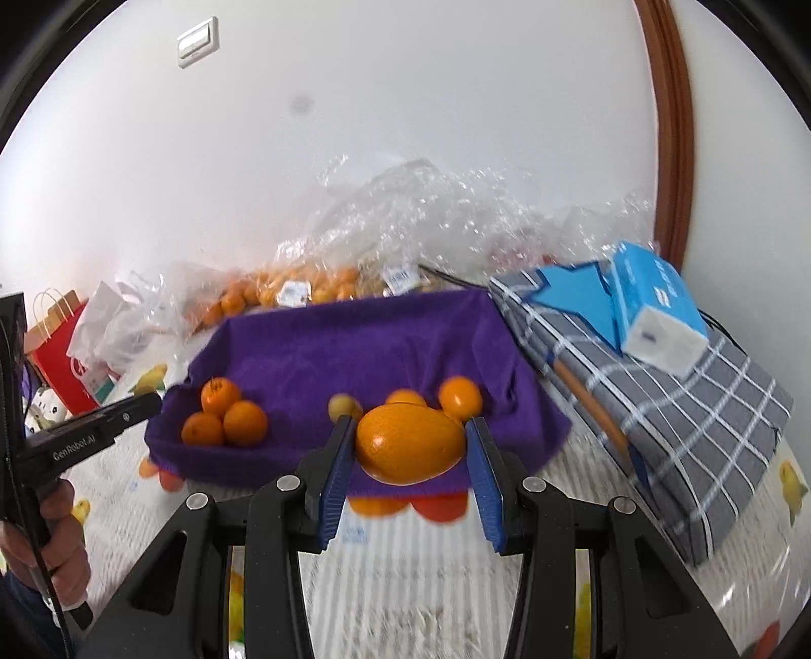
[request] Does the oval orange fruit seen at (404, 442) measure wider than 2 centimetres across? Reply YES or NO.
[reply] YES
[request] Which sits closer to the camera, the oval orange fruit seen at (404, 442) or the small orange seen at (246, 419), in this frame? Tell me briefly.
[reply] Pretty sure it's the oval orange fruit.
